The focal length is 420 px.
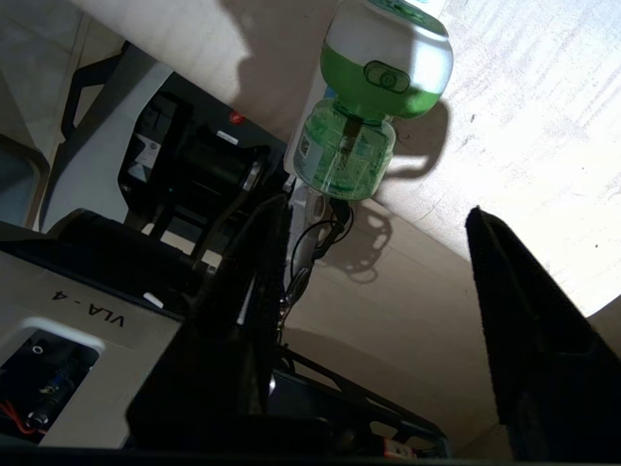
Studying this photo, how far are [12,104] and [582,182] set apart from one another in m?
1.379

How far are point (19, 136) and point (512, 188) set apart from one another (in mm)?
1365

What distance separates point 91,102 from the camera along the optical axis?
90.1cm

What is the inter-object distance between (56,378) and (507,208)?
0.444 m

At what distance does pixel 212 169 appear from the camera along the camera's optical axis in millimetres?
930

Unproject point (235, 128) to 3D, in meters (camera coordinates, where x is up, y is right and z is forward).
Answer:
(0.212, -0.151, 0.874)

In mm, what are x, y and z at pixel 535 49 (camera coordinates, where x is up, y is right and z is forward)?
(111, 136, 243)

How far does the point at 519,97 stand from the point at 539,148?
0.127 ft

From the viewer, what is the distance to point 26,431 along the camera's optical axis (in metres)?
0.408

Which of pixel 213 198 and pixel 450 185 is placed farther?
pixel 213 198

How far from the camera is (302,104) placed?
0.264 m

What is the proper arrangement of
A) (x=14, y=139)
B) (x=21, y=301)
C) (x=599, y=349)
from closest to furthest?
(x=599, y=349) < (x=21, y=301) < (x=14, y=139)

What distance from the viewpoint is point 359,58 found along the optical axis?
0.513 ft

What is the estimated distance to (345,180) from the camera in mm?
198

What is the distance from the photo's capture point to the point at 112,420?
30.8 cm

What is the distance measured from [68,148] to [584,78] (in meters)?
0.982

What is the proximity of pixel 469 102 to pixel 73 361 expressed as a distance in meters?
0.442

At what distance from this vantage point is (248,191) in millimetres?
941

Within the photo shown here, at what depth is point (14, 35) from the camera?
1.094m

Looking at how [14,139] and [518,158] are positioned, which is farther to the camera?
[14,139]

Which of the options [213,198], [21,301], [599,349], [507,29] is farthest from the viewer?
[213,198]

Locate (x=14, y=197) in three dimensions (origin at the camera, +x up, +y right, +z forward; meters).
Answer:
(0.087, -0.724, 1.093)
